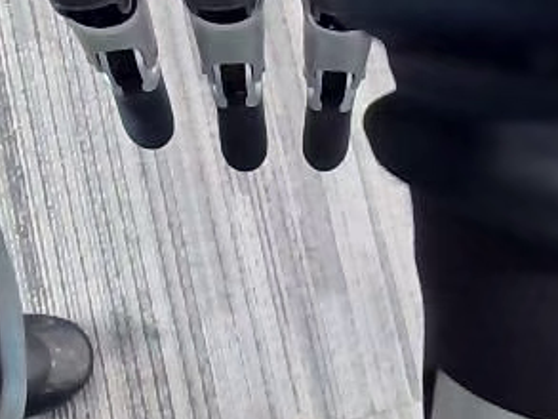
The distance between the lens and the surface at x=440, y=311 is seven centimetres.
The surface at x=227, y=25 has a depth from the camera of fourteen centimetres.
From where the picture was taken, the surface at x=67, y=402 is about thirty-eight centimetres away.
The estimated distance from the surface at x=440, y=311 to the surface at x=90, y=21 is ten centimetres.
